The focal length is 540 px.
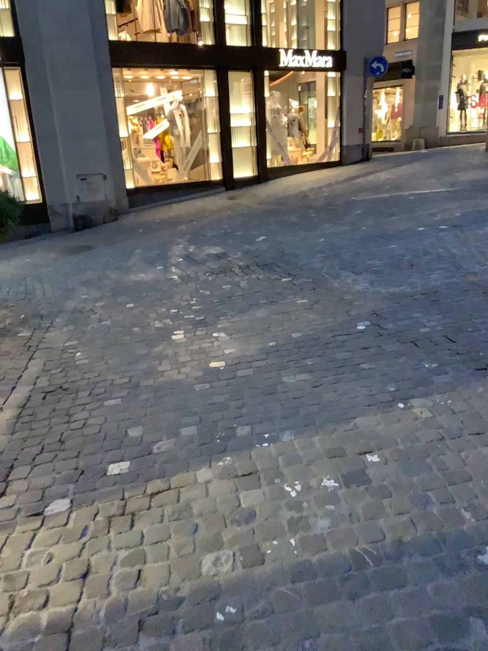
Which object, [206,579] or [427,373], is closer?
[206,579]

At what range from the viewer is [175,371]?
3.43 metres

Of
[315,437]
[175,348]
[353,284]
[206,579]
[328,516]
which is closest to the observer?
[206,579]

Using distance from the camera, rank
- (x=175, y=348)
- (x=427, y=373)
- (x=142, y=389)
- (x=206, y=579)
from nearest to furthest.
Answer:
(x=206, y=579) → (x=427, y=373) → (x=142, y=389) → (x=175, y=348)

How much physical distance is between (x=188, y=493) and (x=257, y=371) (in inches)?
47.4

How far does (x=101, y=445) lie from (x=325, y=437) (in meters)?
1.08

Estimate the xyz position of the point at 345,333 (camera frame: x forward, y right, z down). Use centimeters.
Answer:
(370, 70, 10)

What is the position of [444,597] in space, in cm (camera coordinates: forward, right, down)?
(152, 57, 78)

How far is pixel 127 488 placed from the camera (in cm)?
225

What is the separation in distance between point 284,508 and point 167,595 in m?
0.53

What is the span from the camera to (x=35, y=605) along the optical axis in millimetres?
1687

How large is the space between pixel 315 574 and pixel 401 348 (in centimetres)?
191

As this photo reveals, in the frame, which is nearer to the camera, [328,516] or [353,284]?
[328,516]

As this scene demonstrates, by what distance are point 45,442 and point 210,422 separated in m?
0.84

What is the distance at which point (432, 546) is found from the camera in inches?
67.6

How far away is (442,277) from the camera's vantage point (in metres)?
4.64

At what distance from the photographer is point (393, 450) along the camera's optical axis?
7.44 ft

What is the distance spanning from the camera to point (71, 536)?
6.54 ft

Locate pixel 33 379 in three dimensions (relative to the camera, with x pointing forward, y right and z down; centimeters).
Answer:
(361, -140, 40)

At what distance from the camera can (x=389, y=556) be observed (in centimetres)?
170

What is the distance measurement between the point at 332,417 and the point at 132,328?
2278 mm

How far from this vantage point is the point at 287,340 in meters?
3.70
